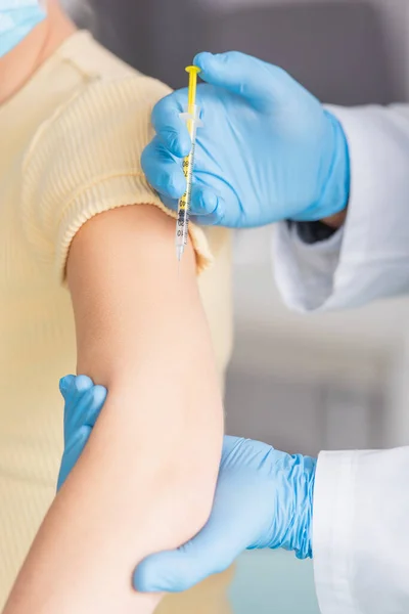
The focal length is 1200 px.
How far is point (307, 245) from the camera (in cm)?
100.0
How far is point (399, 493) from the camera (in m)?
0.773
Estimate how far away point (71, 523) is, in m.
0.649
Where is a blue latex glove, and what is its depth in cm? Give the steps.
Location: (236, 509)
Endpoints: (64, 435), (310, 541)
Size in pixels = sqrt((310 - 64)**2 + (541 - 435)**2) = 268 px
Actual size ~ 16.3 cm
Depth = focal length * actual size / size in pixels = 1200 * 16.3 / 268 = 73.0 cm
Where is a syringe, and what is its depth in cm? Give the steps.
Location: (188, 165)
Endpoints: (180, 259), (196, 67)
Size in pixels = sqrt((196 - 180)**2 + (259 - 67)**2) = 193 px
Actual size ~ 11.9 cm
Depth = focal length * actual size / size in pixels = 1200 * 11.9 / 193 = 74.0 cm
